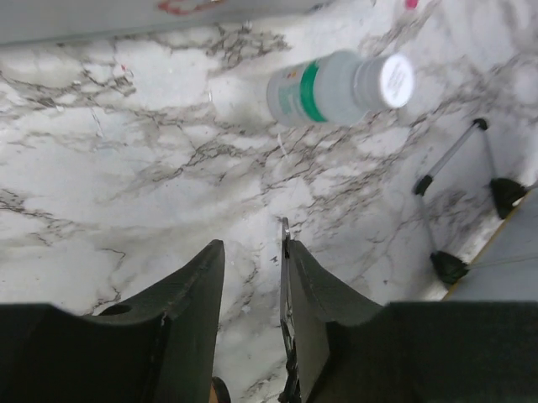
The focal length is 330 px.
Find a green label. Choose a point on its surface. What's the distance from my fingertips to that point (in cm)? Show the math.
Where the fingertips would meet: at (256, 247), depth ~ 14.9 cm
Green label: at (311, 71), depth ~ 20.7 cm
Ahead = object depth - fingertip depth = 20.7 - 14.9 = 5.8 cm
Right of the fingertips ~ 3.2 cm
Down from the fingertips ~ -10.3 cm
Straight-line distance = sqrt(ahead**2 + right**2 + down**2) = sqrt(5.8**2 + 3.2**2 + (-10.3)**2) = 12.2 cm
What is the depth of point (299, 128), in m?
0.270
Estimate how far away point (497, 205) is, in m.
0.464
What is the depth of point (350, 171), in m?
0.307
